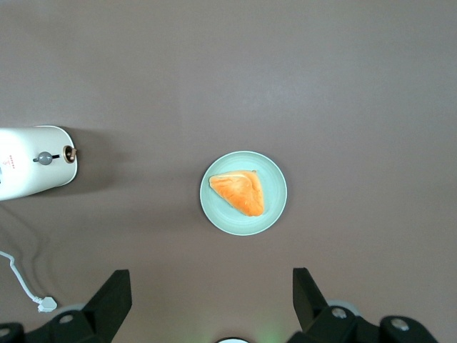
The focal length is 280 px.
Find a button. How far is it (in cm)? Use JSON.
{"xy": [44, 158], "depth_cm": 48.9}
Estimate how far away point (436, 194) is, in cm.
66.2
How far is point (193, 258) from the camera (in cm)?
67.5
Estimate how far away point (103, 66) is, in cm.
60.2
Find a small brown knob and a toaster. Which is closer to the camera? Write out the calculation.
Small brown knob: at (69, 153), depth ≈ 59.0 cm
Toaster: at (28, 168), depth ≈ 48.1 cm
Comparison: 48.1 < 59.0
Closer to the camera: toaster
